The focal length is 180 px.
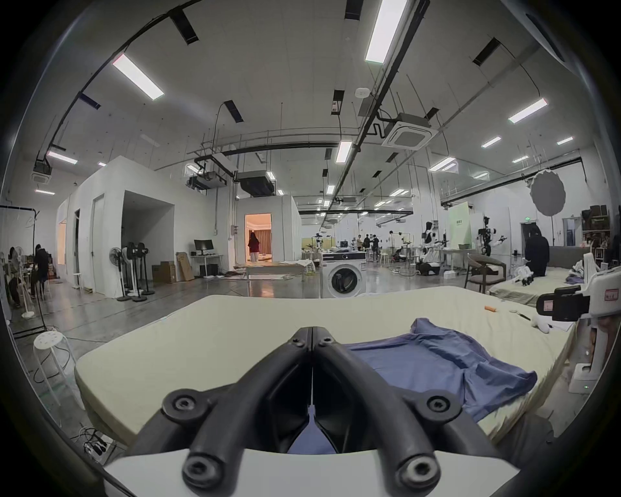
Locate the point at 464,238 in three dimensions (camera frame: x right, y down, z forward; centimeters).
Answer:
(463.2, -31.2, 426.4)

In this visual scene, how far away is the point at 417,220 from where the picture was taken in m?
6.994

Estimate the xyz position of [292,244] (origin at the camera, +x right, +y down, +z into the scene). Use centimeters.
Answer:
(-75.6, -19.6, 742.0)

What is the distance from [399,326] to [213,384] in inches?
29.29

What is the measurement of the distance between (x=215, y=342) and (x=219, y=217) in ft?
22.827

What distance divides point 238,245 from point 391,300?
7063mm

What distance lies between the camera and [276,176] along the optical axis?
9.284 metres

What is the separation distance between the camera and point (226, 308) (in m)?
1.010

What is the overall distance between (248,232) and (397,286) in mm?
6123

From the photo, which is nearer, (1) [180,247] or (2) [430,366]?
(2) [430,366]

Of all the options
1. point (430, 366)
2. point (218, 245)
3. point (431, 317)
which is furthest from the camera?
point (218, 245)

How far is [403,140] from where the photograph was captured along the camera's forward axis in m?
3.399

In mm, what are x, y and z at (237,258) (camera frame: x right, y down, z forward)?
(-3024, 374, 7148)

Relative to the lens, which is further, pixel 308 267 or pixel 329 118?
pixel 329 118

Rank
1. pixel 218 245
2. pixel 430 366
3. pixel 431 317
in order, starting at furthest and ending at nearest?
pixel 218 245 → pixel 431 317 → pixel 430 366

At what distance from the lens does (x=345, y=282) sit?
99.71 inches

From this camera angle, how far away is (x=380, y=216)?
895.0 centimetres

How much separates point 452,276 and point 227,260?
7.427 meters

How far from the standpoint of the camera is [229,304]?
3.562 ft

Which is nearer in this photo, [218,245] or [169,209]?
[169,209]

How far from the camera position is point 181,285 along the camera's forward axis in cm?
415.7

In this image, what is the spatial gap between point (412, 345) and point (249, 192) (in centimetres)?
714.6

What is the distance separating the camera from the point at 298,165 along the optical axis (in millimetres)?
9097
